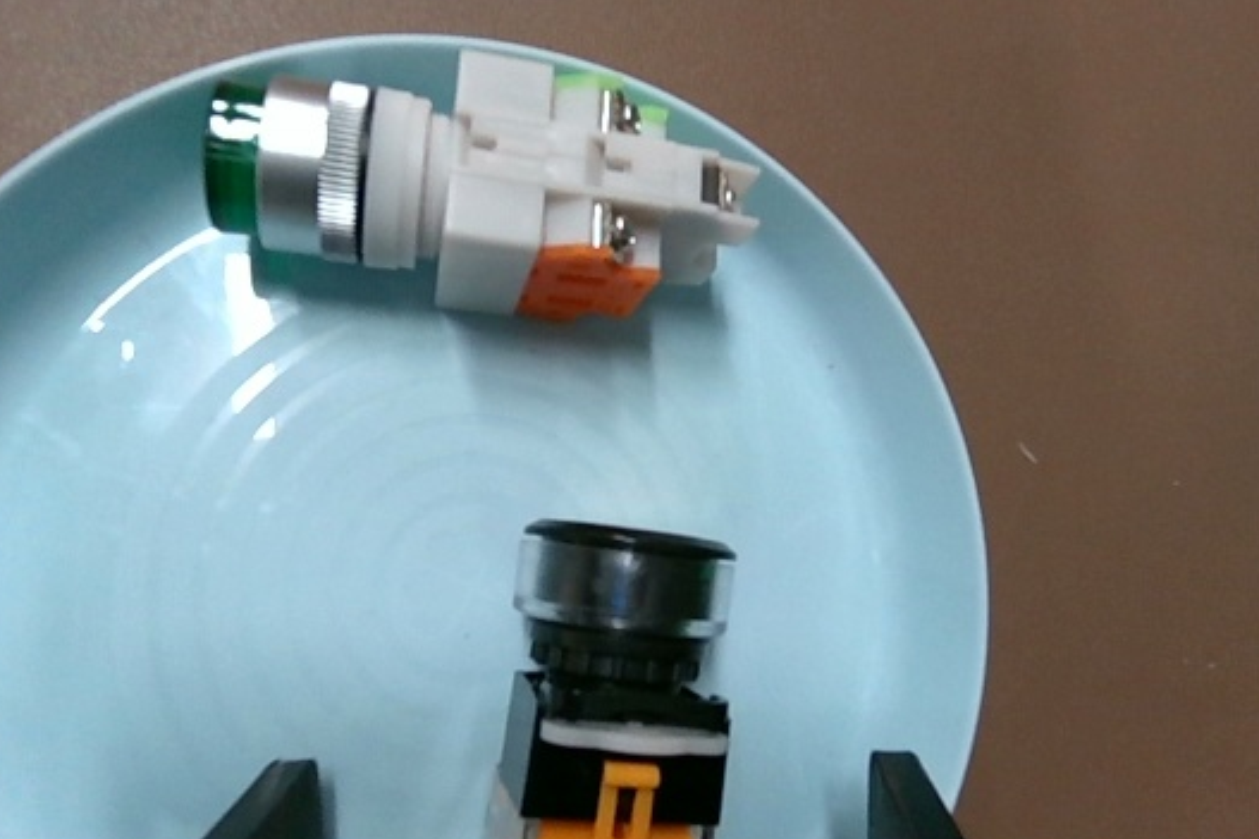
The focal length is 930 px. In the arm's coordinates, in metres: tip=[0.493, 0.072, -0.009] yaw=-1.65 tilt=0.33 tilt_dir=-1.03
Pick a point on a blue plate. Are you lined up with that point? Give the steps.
Blue plate: pixel (213, 493)
Spot straight below the gripper: (601, 776)
Error right in the picture ≈ -0.064 m
Error up in the picture ≈ 0.051 m
Picture right, in the arm's axes = (cos(yaw), sin(yaw)) = (cos(-1.65), sin(-1.65)) = (-0.079, -0.997)
Picture up, in the arm's axes = (-sin(yaw), cos(yaw)) = (0.997, -0.079)
Move = error right × picture right + error up × picture up = -0.064 × (-0.079, -0.997) + 0.051 × (0.997, -0.079) = (0.056, 0.060) m
New position = tip + move = (0.493, 0.072) + (0.056, 0.060) = (0.549, 0.132) m
Distance to move = √(0.056² + 0.060²) = 0.082 m
Lined up (within 0.02 m)? 0.082 ≥ 0.02, so no
